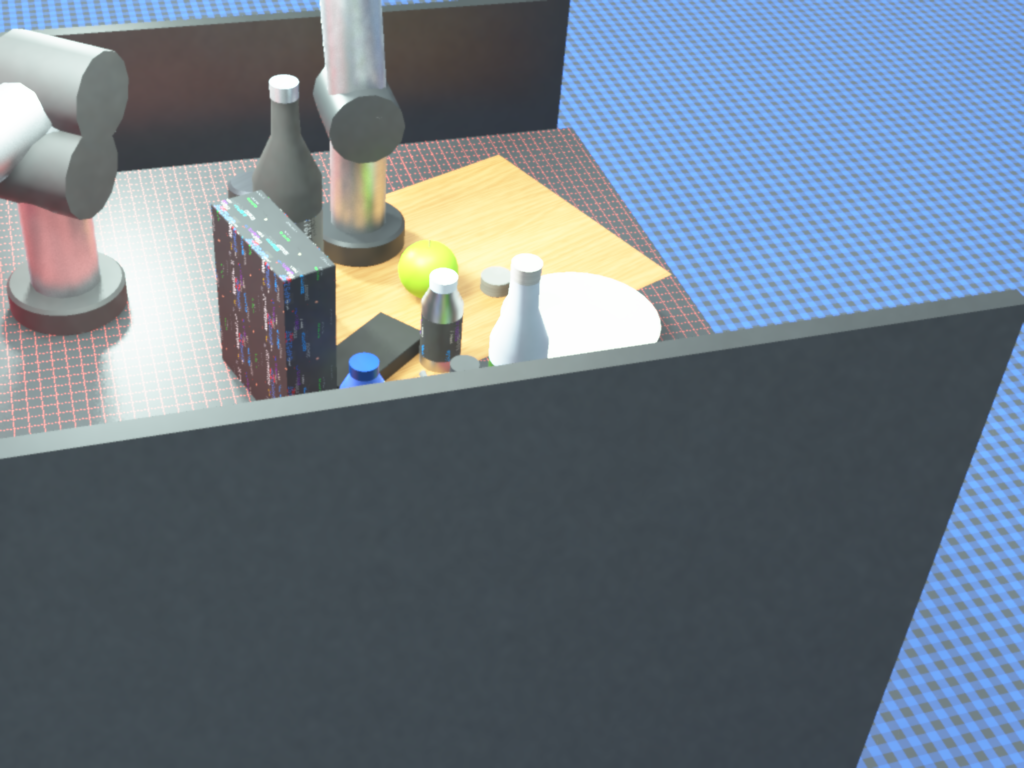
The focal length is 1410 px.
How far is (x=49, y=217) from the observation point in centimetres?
153.0

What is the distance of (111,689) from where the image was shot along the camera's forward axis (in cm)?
108.8

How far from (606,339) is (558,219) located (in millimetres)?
265

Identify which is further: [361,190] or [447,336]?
[361,190]

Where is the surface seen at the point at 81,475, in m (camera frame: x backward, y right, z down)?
(-0.947, -0.289, 0.061)

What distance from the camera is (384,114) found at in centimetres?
162.9

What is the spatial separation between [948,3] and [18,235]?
307.1 cm

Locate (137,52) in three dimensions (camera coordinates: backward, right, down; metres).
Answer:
(-1.870, -0.496, -0.439)

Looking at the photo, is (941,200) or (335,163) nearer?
(335,163)

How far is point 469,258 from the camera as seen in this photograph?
1.779m

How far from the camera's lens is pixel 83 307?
158.8cm

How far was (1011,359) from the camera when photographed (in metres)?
2.727

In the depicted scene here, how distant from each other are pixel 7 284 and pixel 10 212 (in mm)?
207

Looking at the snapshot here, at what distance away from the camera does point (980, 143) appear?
3.393 m

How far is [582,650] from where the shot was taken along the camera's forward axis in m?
1.247

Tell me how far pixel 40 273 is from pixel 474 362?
0.524m

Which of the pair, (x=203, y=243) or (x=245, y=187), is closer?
(x=245, y=187)
